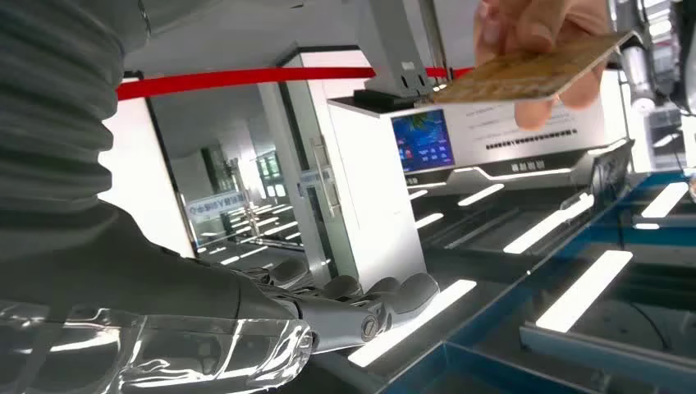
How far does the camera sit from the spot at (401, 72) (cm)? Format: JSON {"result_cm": 126.8}
